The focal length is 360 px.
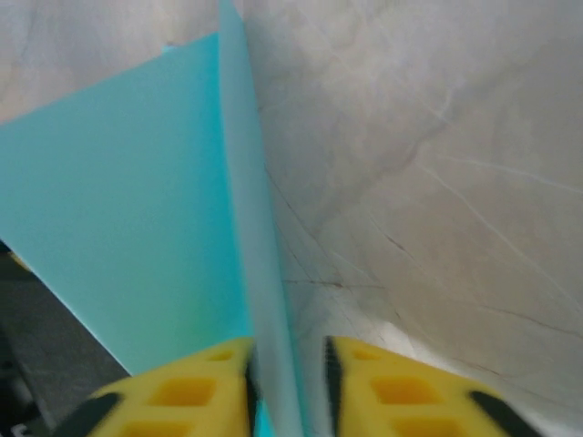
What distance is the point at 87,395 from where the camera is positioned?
114 mm

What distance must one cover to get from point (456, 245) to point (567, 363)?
0.033 meters

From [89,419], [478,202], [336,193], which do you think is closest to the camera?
[89,419]

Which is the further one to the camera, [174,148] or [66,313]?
[66,313]

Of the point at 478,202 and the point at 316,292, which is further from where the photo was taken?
the point at 316,292

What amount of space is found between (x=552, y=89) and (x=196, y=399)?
0.091 m

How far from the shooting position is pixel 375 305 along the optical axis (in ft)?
0.332

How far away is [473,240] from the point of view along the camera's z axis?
3.20 inches

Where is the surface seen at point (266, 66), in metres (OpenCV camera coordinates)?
(-0.006, -0.044, 0.103)

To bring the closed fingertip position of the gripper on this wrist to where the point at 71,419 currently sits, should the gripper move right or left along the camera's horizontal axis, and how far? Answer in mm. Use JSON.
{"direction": "left", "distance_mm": 36}

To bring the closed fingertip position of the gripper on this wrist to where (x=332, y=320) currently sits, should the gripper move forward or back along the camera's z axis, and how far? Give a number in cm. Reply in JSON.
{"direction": "forward", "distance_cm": 1.9}

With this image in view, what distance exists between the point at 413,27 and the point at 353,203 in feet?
0.143

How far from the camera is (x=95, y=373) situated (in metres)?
0.112

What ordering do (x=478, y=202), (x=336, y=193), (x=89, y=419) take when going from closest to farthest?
(x=89, y=419) → (x=478, y=202) → (x=336, y=193)

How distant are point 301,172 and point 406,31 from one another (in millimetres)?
44

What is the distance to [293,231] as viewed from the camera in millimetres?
113

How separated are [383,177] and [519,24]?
0.040 metres

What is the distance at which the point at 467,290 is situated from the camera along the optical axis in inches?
3.34

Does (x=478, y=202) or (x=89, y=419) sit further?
(x=478, y=202)

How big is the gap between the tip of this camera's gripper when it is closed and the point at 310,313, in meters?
0.026

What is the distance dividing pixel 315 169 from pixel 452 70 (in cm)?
4.2

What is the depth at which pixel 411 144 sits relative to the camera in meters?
0.084

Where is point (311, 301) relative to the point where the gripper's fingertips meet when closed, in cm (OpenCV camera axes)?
(0.7, -0.9, 2.3)

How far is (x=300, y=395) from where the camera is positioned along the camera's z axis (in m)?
0.131

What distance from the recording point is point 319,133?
3.86 inches

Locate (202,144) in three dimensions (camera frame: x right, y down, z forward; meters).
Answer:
(-0.021, -0.019, 0.088)

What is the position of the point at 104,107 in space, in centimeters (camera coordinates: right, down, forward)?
(-4.0, -2.4, 7.8)
